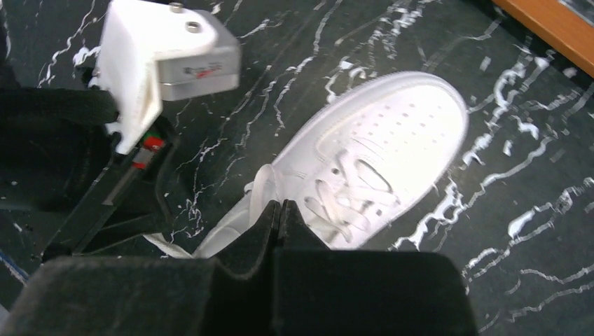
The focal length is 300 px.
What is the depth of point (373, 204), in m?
0.192
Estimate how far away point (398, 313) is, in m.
0.029
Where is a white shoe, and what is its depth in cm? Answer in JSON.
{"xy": [363, 160], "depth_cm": 19.7}
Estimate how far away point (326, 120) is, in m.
0.223
